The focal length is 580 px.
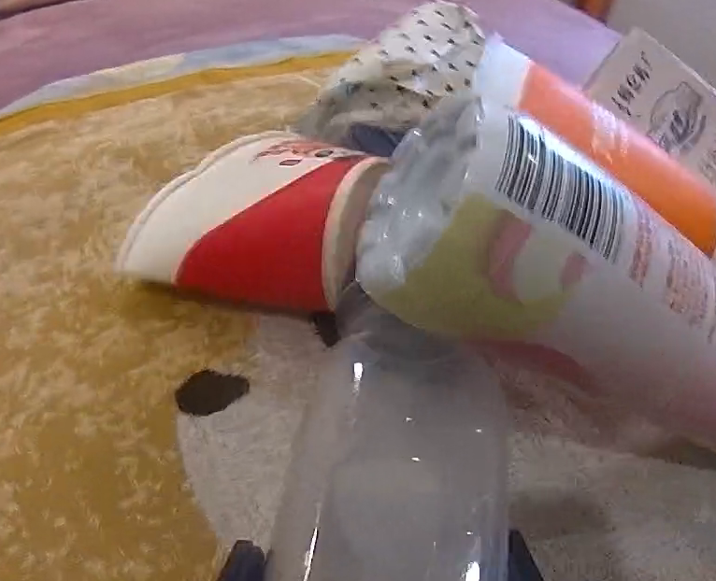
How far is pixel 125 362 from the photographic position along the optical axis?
0.537 feet

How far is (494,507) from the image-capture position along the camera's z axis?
10.6cm

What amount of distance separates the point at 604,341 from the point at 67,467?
0.138m

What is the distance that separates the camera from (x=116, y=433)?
0.482ft

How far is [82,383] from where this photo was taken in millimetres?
156

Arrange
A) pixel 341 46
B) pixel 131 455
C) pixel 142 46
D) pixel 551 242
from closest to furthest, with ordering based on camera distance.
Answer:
1. pixel 551 242
2. pixel 131 455
3. pixel 341 46
4. pixel 142 46

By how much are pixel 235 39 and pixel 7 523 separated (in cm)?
93.4

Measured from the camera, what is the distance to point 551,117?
7.05 inches

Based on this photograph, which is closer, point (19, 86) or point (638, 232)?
point (638, 232)

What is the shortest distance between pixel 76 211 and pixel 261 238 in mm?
93

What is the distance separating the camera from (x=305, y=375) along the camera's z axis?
0.170 m

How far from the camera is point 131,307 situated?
0.179 meters

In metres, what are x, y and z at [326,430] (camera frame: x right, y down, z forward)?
(-0.007, 0.030, 0.120)

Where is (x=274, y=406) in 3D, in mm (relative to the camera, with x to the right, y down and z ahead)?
(-24, 33, 161)

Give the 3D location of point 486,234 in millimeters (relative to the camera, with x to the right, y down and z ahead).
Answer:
(23, -11, 104)

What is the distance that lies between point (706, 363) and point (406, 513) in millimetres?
80

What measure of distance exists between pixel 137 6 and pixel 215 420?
3.919ft

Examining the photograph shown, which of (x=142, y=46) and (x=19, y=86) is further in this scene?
(x=142, y=46)

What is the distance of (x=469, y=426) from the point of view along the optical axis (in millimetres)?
122

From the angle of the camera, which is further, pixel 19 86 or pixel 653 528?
pixel 19 86

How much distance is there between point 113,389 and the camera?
0.514 feet

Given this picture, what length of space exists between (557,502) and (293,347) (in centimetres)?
9.3

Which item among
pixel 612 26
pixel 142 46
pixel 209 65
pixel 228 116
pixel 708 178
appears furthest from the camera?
pixel 612 26
